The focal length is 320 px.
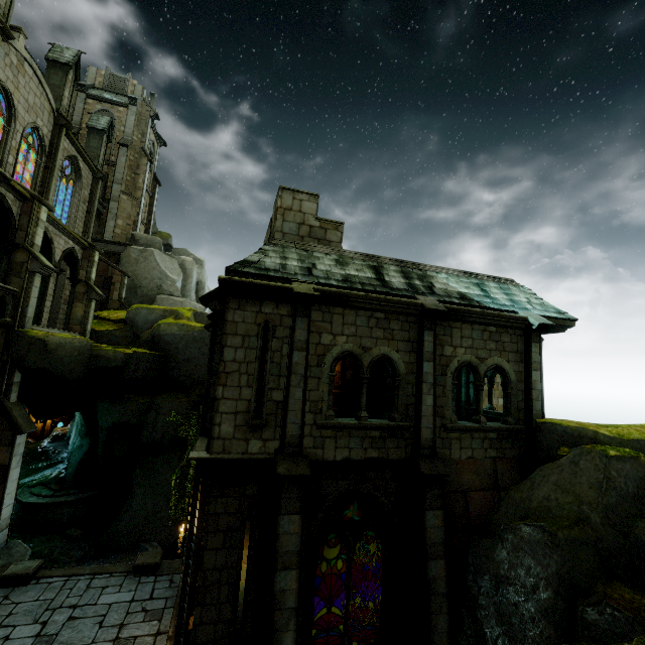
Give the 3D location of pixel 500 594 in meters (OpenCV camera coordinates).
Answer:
(3.99, 6.09, 7.23)

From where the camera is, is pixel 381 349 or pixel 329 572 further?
pixel 329 572

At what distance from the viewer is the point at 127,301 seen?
27.0 meters

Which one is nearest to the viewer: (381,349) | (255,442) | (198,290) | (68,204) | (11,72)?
(255,442)

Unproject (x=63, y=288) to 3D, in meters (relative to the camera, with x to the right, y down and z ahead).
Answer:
(-18.61, -2.43, 23.22)

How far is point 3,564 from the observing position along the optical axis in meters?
11.6

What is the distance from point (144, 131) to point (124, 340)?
22443mm

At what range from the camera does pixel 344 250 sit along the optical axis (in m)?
10.6

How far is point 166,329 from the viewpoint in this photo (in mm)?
20219

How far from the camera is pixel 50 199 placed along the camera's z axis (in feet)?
64.4

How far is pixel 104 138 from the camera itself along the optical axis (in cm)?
2648

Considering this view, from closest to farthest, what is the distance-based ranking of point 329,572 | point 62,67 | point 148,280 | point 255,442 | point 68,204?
point 255,442 < point 329,572 < point 62,67 < point 68,204 < point 148,280

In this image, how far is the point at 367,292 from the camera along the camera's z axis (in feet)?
30.2

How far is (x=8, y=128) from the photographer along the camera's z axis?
16391 millimetres

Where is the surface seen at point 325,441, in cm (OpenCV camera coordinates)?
(6, 304, 821)

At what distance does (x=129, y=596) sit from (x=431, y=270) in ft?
48.5

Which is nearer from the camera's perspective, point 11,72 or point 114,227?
point 11,72

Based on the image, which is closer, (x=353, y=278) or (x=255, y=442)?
(x=255, y=442)

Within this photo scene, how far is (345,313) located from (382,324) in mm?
1138

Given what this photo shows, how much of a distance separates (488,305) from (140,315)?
20679 mm

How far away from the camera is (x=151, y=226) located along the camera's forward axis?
34469 millimetres

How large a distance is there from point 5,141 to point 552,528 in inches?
1045

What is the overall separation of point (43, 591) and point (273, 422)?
1036cm
